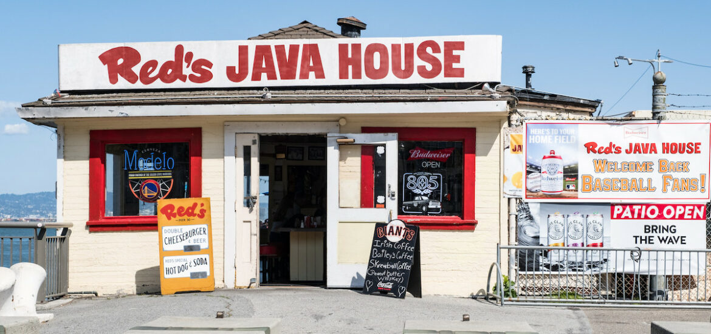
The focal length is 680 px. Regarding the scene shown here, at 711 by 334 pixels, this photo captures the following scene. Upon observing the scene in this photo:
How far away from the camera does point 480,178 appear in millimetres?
10242

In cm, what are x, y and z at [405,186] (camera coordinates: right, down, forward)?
(75, 29, 1037)

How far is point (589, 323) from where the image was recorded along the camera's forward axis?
8.41 meters

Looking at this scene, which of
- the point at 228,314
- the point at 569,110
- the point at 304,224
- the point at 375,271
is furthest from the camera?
the point at 569,110

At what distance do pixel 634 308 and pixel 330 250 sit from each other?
435 centimetres

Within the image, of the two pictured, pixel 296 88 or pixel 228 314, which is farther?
pixel 296 88

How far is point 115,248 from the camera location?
10.6 metres

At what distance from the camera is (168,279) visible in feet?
32.7

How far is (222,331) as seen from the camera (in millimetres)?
5449

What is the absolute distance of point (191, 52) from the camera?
10664 millimetres

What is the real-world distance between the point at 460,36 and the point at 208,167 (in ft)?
14.1

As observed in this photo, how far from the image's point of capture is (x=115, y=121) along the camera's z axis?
10.5 m

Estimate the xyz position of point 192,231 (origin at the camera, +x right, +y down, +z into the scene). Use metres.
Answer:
(-2.41, 0.95, 10.14)

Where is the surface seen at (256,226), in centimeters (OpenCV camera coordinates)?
(-150, 91, 1038)

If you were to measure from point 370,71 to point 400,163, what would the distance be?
147 cm

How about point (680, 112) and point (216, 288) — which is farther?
point (680, 112)

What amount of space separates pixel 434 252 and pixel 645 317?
3.00m

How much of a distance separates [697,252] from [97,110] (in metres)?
8.82

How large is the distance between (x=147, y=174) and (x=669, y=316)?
778cm

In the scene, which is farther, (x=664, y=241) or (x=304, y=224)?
(x=304, y=224)

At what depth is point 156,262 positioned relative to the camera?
10531mm

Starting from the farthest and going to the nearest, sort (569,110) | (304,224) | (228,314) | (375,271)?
(569,110) > (304,224) > (375,271) > (228,314)

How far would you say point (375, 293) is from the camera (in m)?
9.73
